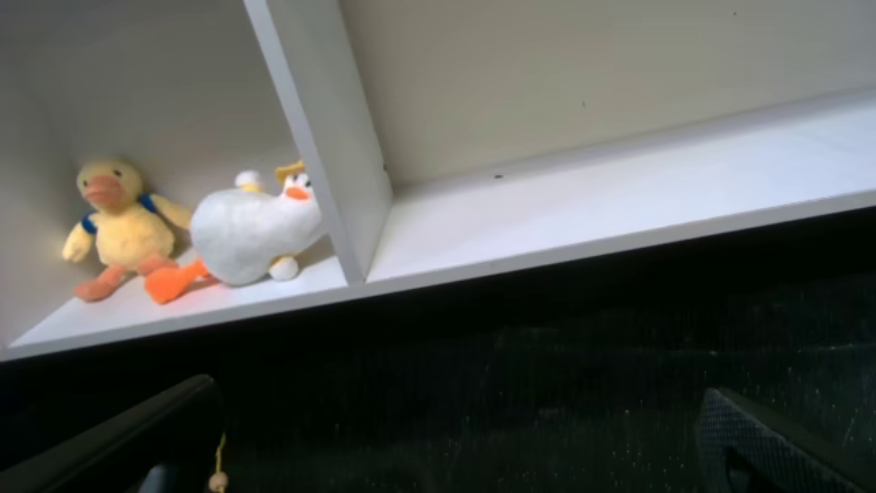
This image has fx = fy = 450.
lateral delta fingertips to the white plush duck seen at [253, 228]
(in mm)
left: 140 millimeters
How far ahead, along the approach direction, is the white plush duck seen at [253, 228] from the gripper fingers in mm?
226 millimeters
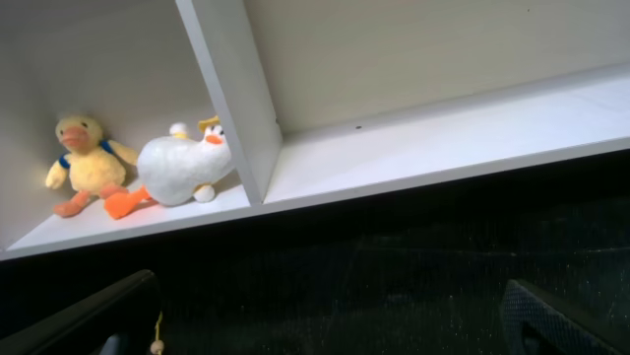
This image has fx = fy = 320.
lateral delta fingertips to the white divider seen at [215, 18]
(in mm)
left: 91 millimeters
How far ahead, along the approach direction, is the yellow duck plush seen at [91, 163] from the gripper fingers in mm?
302 millimeters
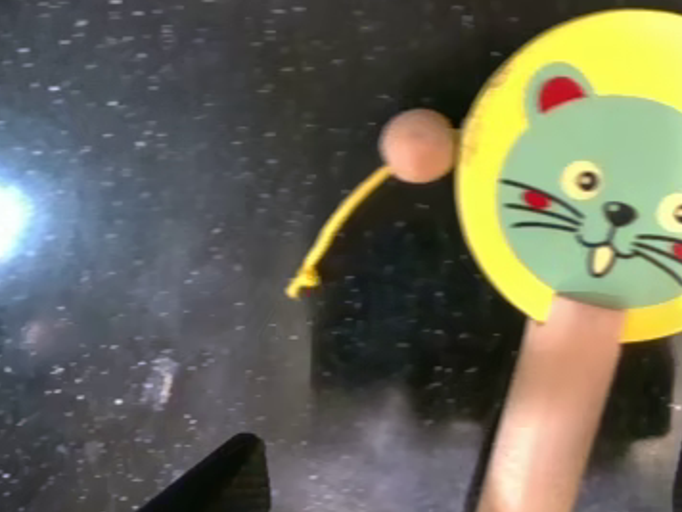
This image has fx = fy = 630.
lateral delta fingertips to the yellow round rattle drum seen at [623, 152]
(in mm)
right: 28 millimeters
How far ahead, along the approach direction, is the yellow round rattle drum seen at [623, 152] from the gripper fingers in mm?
15 millimeters
